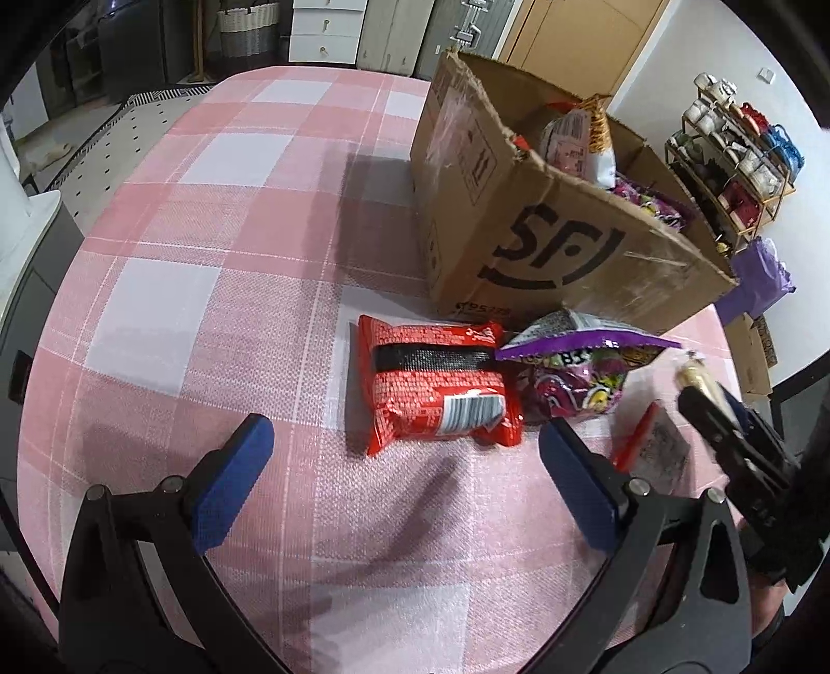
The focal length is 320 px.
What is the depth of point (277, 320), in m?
0.17
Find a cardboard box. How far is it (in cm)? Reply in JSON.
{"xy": [520, 239], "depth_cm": 12.9}
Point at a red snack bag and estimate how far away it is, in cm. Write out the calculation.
Position in the image: (430, 380)
Edge pixels: (362, 385), (501, 375)
Apparent size = √((501 - 362)² + (385 - 375)²) = 139 px
Actual size ≈ 7.0 cm
Distance = focal length · actual size / apparent size = 320 · 7.0 / 139 = 16.1 cm
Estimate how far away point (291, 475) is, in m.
0.14
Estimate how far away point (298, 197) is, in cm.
22.6
